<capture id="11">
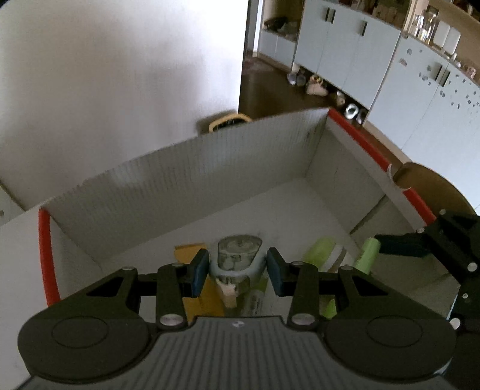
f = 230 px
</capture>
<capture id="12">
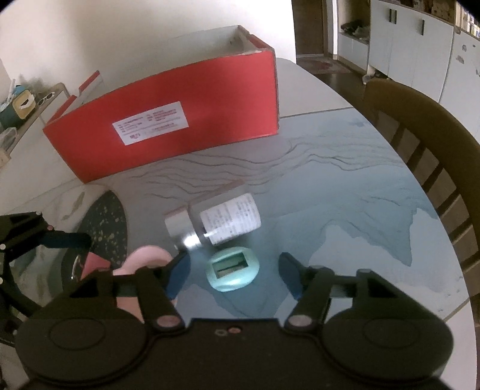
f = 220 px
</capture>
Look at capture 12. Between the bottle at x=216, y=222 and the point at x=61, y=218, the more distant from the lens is the point at x=61, y=218.
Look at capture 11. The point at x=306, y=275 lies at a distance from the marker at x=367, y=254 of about 9.8 cm.
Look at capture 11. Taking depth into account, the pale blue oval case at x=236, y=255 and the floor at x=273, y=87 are 209.8 cm apart.
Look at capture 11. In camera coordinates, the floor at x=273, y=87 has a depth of 190.1 cm.
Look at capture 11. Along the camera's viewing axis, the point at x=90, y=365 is 3.3 cm out.
